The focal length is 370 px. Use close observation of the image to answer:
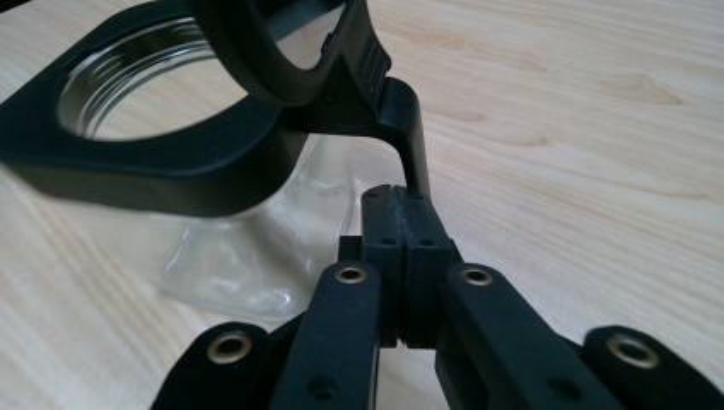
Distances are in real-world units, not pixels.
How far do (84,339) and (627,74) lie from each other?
292mm

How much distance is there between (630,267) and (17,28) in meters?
0.460

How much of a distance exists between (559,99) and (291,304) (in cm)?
17.5

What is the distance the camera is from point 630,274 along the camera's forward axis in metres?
0.137

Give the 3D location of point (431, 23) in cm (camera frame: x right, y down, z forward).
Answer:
(4.9, -12.7, 25.9)

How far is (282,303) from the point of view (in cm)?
13.4

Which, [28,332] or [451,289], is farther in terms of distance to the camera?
[28,332]

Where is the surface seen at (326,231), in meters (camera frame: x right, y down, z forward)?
(-0.015, 0.012, 0.162)

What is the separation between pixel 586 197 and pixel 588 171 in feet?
0.051

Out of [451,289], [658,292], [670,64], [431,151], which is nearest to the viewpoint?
[451,289]

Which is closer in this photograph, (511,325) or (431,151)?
(511,325)

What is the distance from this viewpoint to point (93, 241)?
16.8 centimetres

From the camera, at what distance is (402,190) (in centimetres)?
11.8

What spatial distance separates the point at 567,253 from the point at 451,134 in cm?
8.0

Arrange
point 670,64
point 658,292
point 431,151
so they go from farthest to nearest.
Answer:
point 670,64 → point 431,151 → point 658,292

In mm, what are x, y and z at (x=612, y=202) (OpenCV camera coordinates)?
(107, -1, 157)

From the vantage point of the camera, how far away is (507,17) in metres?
0.255

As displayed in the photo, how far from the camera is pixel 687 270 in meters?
0.137

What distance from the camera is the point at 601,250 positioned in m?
0.144

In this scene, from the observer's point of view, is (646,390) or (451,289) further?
(451,289)

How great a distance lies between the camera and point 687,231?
146 millimetres

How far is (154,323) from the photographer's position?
141 mm
